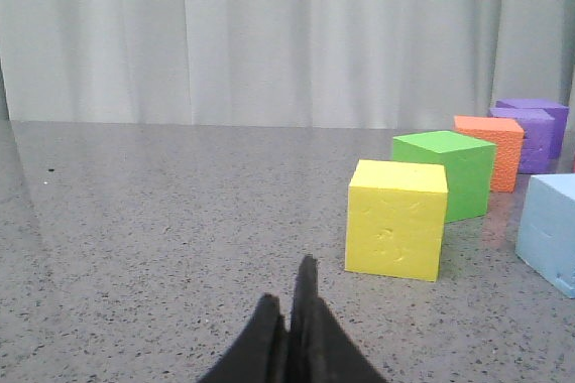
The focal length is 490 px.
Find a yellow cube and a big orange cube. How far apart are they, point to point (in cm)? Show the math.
Yellow cube: at (395, 199), depth ~ 30.4 cm
Big orange cube: at (501, 131), depth ~ 45.8 cm
Offset in the image plane ~ 14.5 cm
Depth offset = 45.8 - 30.4 = 15.4 cm
Straight-line distance = sqrt(offset in the image plane**2 + depth offset**2) = sqrt(14.5**2 + 15.4**2) = 21.2 cm
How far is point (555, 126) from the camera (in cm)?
56.9
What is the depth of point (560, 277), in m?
0.31
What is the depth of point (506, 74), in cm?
69.3
